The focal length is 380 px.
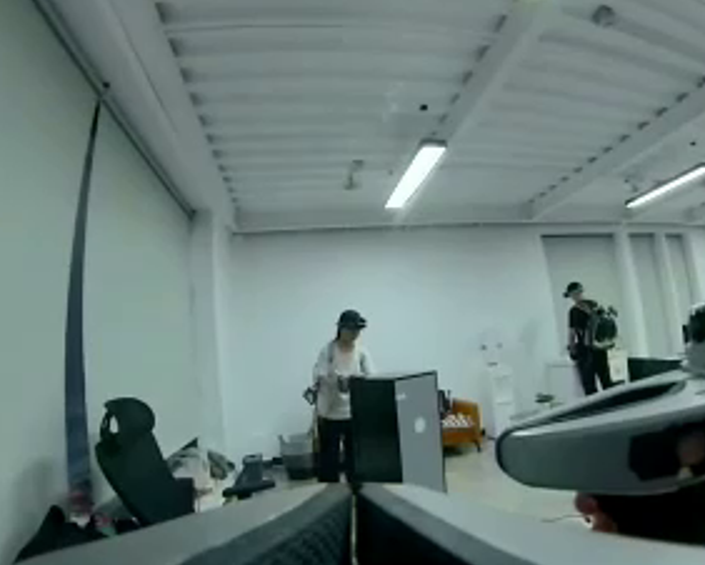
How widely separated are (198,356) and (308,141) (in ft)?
6.838

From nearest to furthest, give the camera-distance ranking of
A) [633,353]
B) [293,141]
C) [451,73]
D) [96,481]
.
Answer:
[96,481], [451,73], [293,141], [633,353]

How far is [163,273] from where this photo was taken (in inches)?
102.37

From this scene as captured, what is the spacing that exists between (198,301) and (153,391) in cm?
119.8

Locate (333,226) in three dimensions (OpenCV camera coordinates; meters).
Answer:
(-0.227, -0.687, 4.544)

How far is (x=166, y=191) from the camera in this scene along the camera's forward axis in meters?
2.722

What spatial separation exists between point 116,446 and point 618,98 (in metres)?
3.915

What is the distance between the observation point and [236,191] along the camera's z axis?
3845 millimetres

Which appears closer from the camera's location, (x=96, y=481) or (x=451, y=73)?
(x=96, y=481)

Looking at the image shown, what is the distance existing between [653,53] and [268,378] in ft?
14.618

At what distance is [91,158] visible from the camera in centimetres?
158.9

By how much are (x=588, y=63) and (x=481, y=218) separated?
2758 mm

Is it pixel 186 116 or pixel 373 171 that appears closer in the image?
pixel 186 116

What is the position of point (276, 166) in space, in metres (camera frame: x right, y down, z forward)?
(-0.716, -1.101, 3.435)

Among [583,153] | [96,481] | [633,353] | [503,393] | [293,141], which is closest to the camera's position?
[96,481]

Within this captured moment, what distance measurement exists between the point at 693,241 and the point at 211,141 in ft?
23.173

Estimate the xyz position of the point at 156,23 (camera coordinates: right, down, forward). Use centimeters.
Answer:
(-101.6, -136.0, 161.6)

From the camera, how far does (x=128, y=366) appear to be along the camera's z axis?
1859 mm

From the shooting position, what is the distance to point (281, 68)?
2.182m

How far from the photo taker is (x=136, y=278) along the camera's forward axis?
82.62 inches

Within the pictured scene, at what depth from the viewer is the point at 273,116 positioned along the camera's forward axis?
2663 millimetres

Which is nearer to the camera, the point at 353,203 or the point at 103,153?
the point at 103,153

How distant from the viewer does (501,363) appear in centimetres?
441.8
